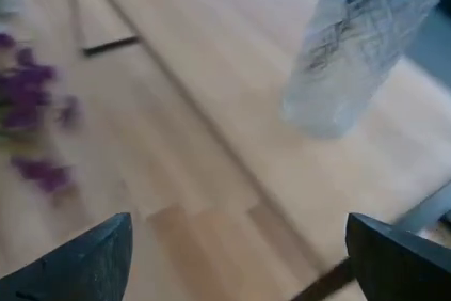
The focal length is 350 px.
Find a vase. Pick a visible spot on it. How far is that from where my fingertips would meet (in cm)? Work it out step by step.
Where the fingertips would meet: pixel (245, 226), depth ≈ 10.9 cm
Vase: pixel (366, 38), depth ≈ 17.6 cm
Ahead = object depth - fingertip depth = 17.6 - 10.9 = 6.7 cm
Right of the fingertips ≈ 6.9 cm
Down from the fingertips ≈ -8.4 cm
Distance = √(ahead² + right² + down²) = √(6.7² + 6.9² + (-8.4)²) = 12.8 cm
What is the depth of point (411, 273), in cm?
7.7
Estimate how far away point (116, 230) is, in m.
0.09
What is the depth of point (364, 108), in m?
0.22
